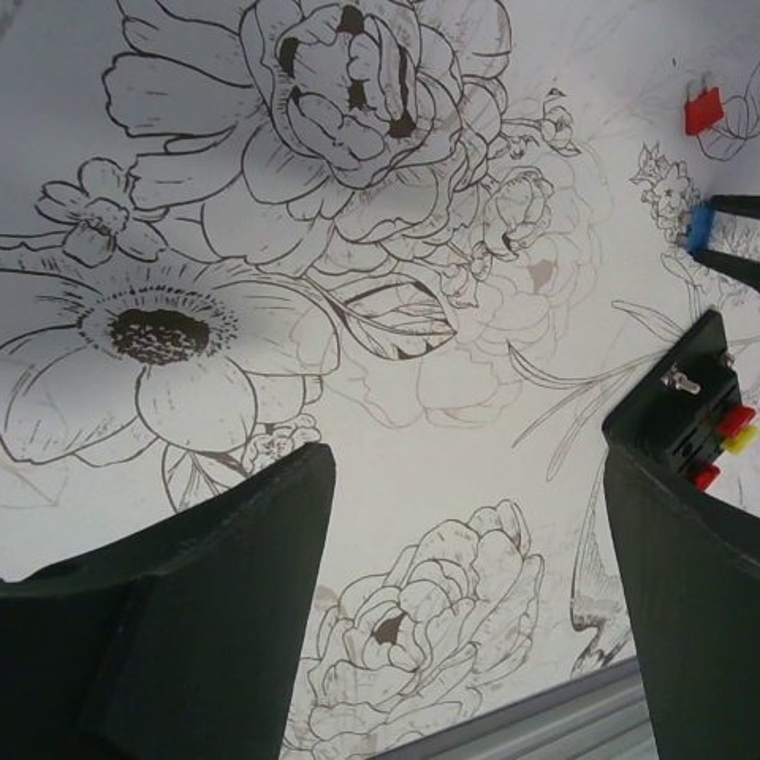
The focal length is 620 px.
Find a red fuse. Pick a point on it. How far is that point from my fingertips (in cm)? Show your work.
Where the fingertips would meet: pixel (446, 456), depth: about 15.0 cm
Red fuse: pixel (702, 111), depth: about 24.2 cm
Forward = object depth - fingertip depth = 24.2 - 15.0 = 9.2 cm
Right of the fingertips: about 9.7 cm
Down from the fingertips: about -12.4 cm
Straight-line distance = sqrt(forward^2 + right^2 + down^2) = sqrt(9.2^2 + 9.7^2 + (-12.4)^2) = 18.2 cm
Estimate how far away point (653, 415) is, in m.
0.298
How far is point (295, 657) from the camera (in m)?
0.122
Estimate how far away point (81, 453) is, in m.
0.156
